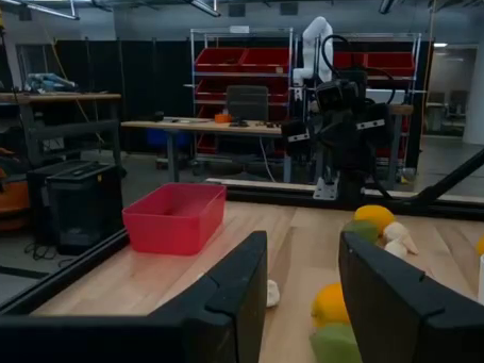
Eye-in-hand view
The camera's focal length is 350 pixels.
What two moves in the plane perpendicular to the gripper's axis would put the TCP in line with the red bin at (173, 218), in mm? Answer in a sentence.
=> The sideways and vertical offset from the gripper's axis to the red bin at (173, 218) is 165mm to the left and 161mm down.
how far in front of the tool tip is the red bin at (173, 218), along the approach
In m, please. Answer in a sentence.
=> Ignoring sideways offset, the red bin at (173, 218) is ahead of the fingertips along the gripper's axis by 0.372m.
